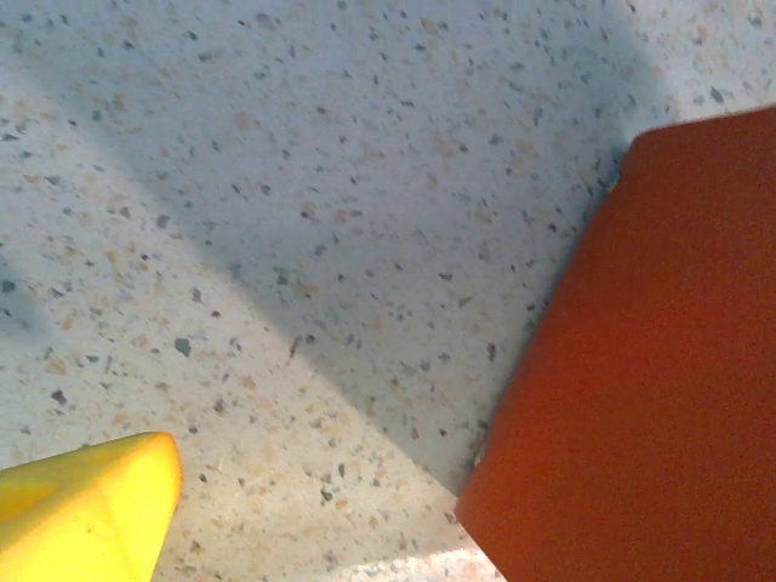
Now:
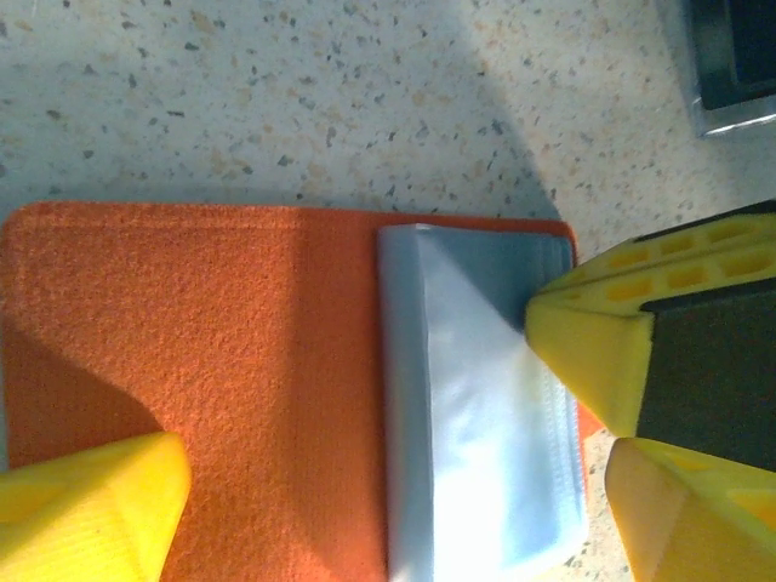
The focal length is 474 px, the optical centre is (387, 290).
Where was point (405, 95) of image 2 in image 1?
[612, 71]
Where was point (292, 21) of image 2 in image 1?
[504, 15]
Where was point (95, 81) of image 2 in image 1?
[349, 83]
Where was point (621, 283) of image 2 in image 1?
out of view
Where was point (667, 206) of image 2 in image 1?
out of view
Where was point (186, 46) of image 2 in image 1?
[416, 48]
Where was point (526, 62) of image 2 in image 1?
[756, 21]
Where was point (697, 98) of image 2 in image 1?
out of view
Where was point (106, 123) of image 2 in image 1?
[355, 114]
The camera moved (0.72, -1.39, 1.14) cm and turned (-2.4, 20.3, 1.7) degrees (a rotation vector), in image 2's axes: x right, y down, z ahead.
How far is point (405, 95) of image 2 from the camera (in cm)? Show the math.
In image 1: (612, 71)
Lens distortion: small
Without the rotation = (612, 71) rotated by (2.4, -20.3, -1.7) degrees = (425, 64)
Parallax in y = 64 − 95 = -31 px
Pixels from centre = 64 − 290 = -226 px
Depth = (focal length × move down − pixels from centre × move ahead) / parallax = (474 × (-1.39) − (-226) × 1.14) / (-31) = (-658.86 − (-257.64)) / (-31) = -401.22 / (-31) = 12.9 cm
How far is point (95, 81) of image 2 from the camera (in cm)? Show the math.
In image 1: (349, 83)
Lens distortion: small
Without the rotation = (349, 83) rotated by (2.4, -20.3, -1.7) degrees = (157, 40)
Parallax in x = 157 − 95 = 62 px
Pixels from centre = 157 − 387 = -230 px
Depth = (focal length × move right − pixels from centre × move ahead) / parallax = (474 × 0.72 − (-230) × 1.14) / 62 = (341.28 − (-262.2)) / 62 = 603.48 / 62 = 9.7 cm
